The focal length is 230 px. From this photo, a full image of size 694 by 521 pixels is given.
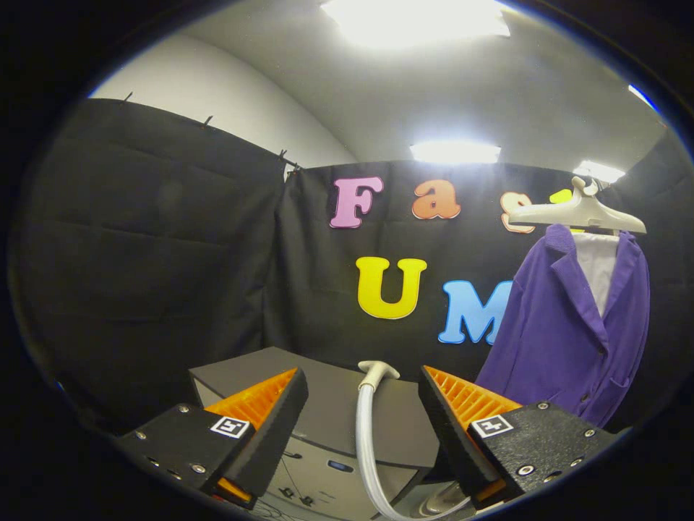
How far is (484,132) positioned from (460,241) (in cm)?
206.5

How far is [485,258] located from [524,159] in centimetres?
241.2

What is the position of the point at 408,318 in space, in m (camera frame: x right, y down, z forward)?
(0.251, 0.277, 0.917)

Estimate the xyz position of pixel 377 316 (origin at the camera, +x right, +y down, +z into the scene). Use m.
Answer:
(0.129, 0.274, 0.961)

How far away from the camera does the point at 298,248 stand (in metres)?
1.089

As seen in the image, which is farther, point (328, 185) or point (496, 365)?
point (328, 185)

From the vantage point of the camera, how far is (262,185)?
1096 mm

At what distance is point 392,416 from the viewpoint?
0.352 m

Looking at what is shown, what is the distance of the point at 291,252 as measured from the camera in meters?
1.077

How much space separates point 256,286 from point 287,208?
0.477 metres

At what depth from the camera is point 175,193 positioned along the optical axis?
697mm

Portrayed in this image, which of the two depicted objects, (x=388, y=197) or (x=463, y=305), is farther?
(x=388, y=197)

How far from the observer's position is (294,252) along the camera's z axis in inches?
42.48

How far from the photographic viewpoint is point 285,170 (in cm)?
127.0

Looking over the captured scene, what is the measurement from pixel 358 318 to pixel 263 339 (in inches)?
19.72

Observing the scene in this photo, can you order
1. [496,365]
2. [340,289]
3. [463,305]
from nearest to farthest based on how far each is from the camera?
[496,365], [463,305], [340,289]

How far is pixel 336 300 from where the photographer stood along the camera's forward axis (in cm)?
101.4

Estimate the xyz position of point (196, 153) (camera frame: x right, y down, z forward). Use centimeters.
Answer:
(-66.6, -53.5, 74.6)

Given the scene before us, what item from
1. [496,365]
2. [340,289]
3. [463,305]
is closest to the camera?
[496,365]

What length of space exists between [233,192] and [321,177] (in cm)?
47.9

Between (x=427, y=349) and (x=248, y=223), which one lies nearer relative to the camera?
(x=427, y=349)

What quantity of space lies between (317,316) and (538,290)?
0.881 metres

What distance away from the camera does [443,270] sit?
2.986 feet
